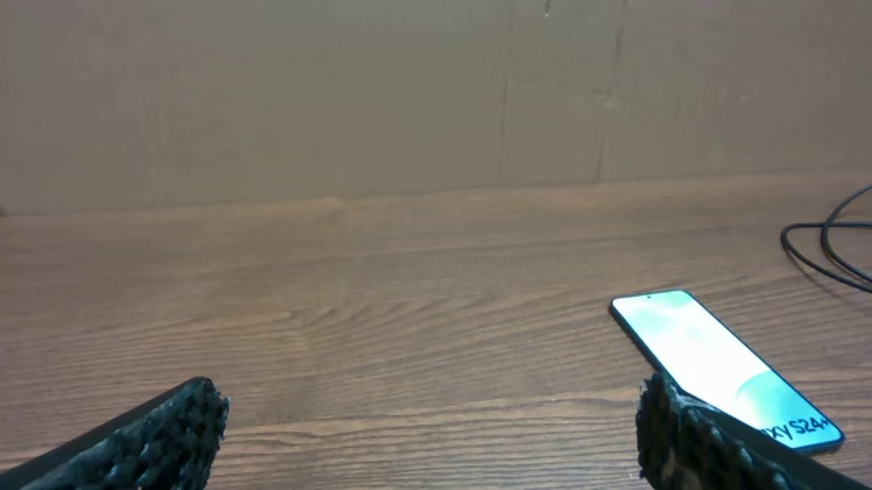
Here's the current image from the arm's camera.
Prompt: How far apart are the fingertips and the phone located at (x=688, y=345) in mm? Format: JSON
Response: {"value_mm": 311}

